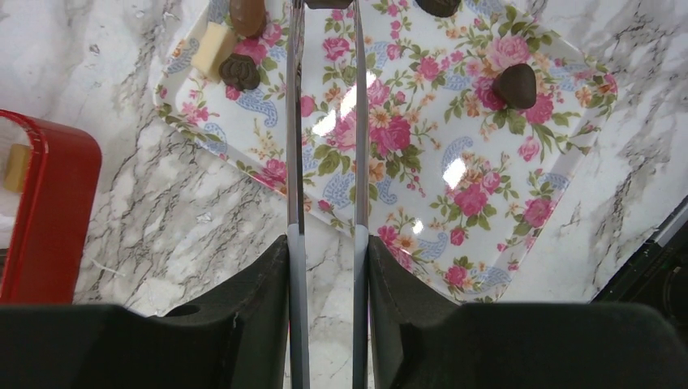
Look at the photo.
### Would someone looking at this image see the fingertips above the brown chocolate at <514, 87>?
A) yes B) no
B

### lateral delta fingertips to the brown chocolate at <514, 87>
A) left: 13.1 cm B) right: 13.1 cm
B

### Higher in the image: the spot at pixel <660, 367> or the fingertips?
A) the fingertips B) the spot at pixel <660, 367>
A

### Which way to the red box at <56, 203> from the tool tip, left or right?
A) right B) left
B

